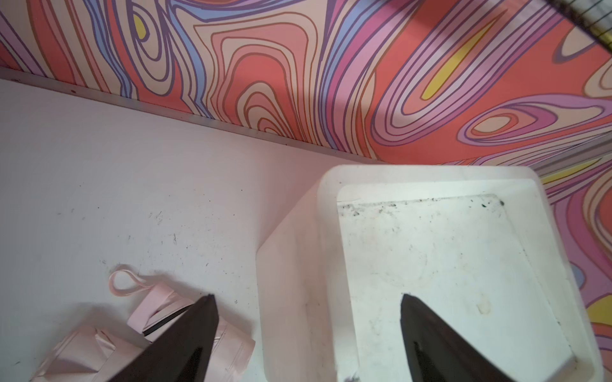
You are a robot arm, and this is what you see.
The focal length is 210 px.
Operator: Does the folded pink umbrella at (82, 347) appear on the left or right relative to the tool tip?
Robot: Left.
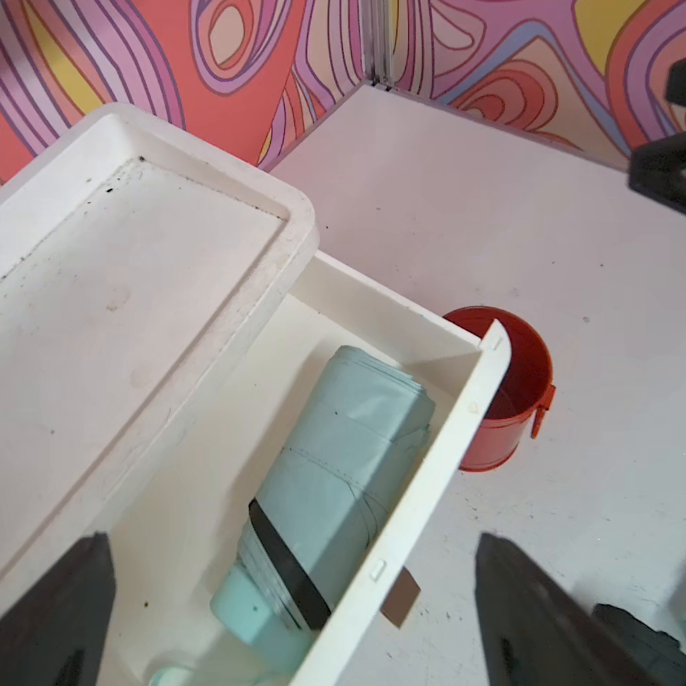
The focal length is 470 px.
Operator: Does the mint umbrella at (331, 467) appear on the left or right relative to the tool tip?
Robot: Right.
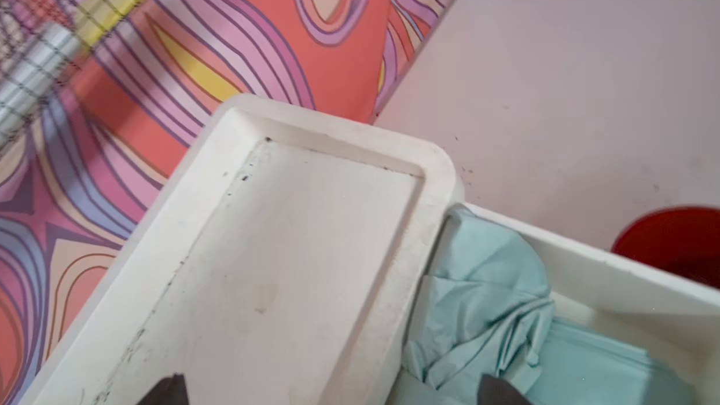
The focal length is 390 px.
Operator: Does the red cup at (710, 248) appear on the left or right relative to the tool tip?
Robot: Right.
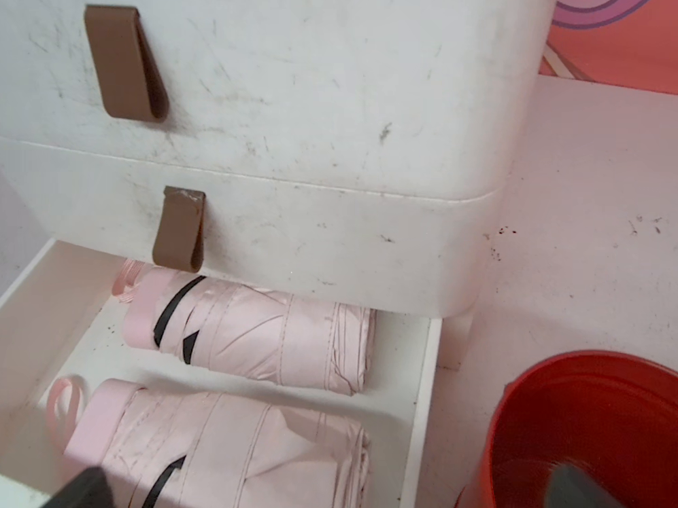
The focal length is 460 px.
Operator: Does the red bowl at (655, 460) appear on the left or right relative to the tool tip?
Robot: Right.
